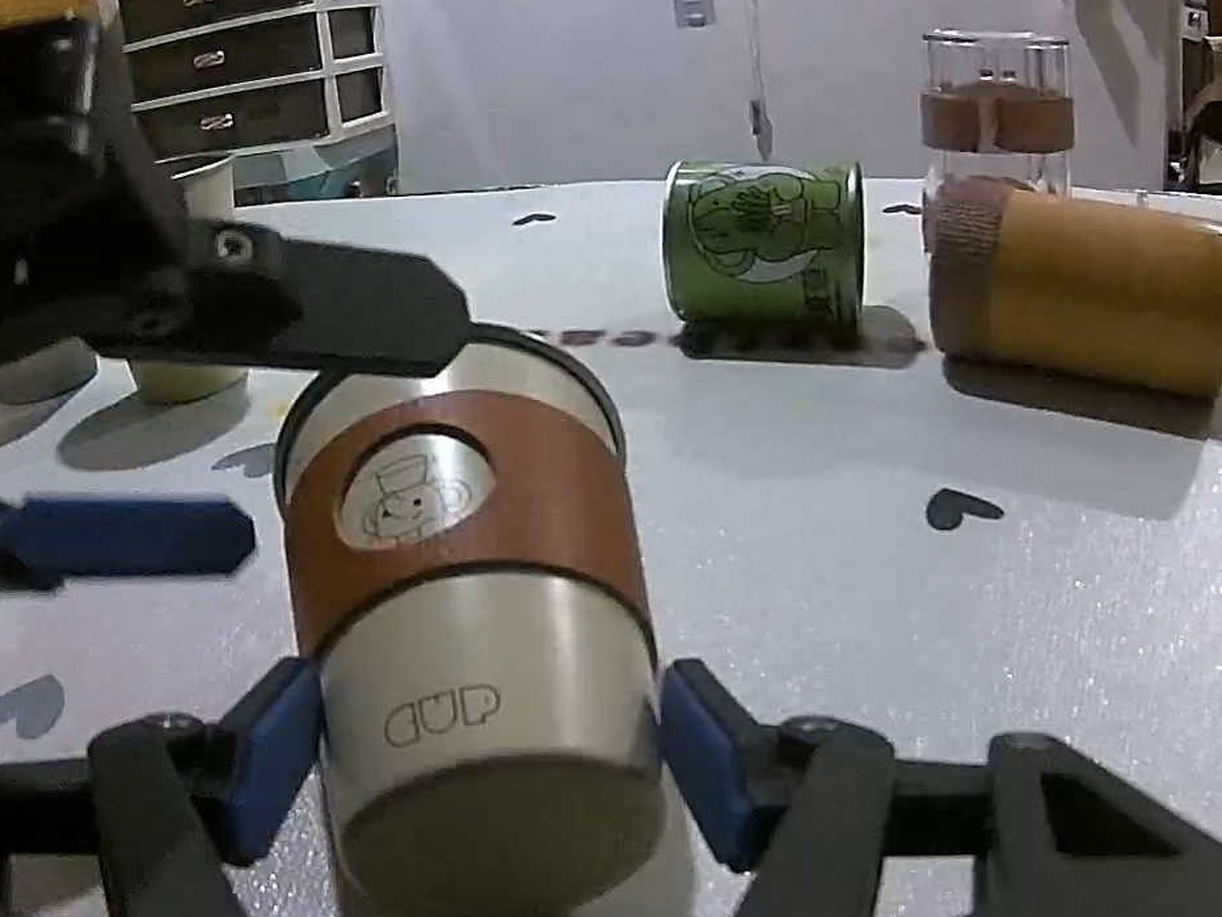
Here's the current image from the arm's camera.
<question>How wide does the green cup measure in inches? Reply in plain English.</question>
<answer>That'd be about 3.2 inches.</answer>
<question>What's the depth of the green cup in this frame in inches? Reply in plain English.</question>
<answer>Roughly 14.8 inches from the viewpoint.</answer>
